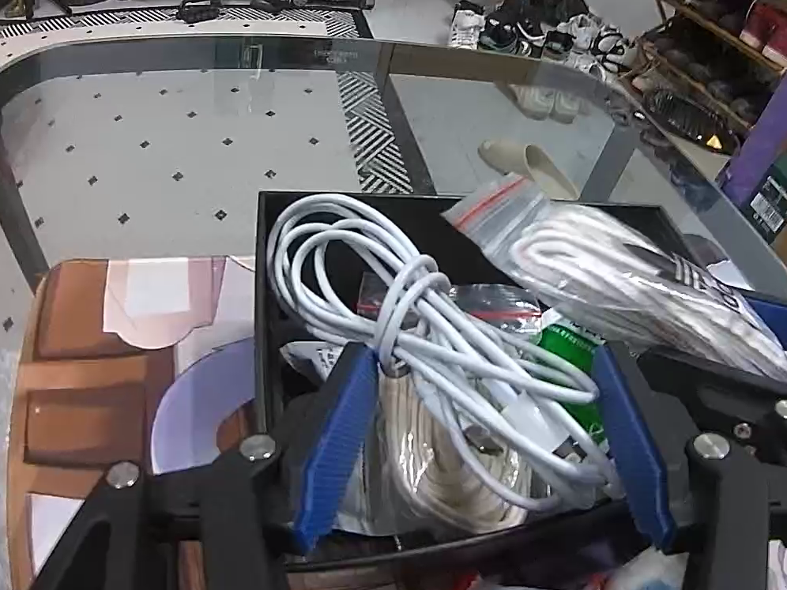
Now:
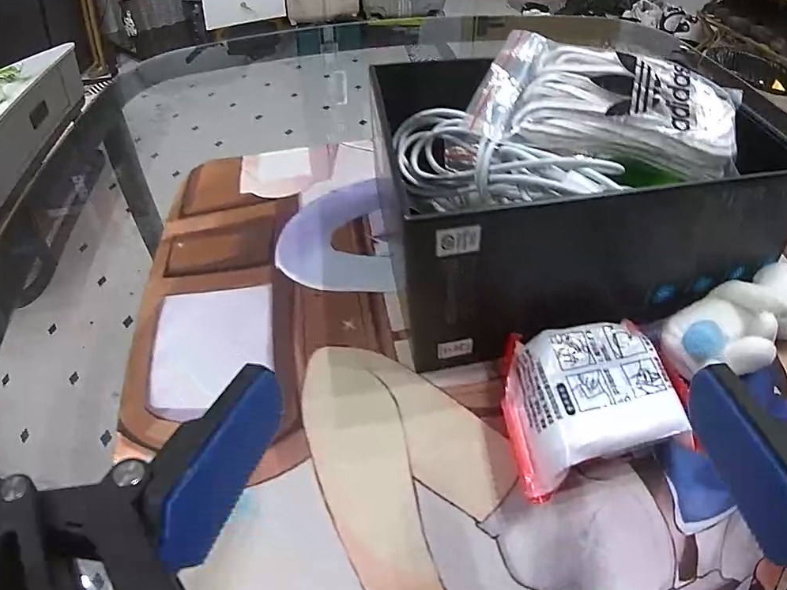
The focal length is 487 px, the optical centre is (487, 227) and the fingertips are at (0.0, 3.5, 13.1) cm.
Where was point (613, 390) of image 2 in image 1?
out of view
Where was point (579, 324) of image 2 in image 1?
[539, 587]
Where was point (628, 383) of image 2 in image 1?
out of view
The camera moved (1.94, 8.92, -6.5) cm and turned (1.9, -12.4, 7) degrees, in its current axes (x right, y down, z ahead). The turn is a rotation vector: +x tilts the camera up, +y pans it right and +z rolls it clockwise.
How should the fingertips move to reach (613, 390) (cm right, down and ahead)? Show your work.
In image 1: out of view, so can't triangulate
Depth by eye ≈ 14.8 cm
Right of the camera ≈ 4.1 cm
Down from the camera ≈ 5.3 cm
From the fingertips = (right, down, depth) - fingertips = (4.1, 5.3, 14.8) - (0.0, 3.5, 13.1) = (4.1, 1.8, 1.7) cm
Between the fingers? no
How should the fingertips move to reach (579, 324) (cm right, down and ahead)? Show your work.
In image 1: (539, 587)
Lens distortion: too large to triangulate
Depth by eye ≈ 18.7 cm
Right of the camera = (x - centre x) · depth / focal length = (579 - 487) · 18.7 / 487 = 3.5 cm
Down from the camera = (y - centre y) · depth / focal length = (324 - 227) · 18.7 / 487 = 3.7 cm
From the fingertips = (right, down, depth) - fingertips = (3.5, 3.7, 18.7) - (0.0, 3.5, 13.1) = (3.5, 0.2, 5.6) cm
Between the fingers? no
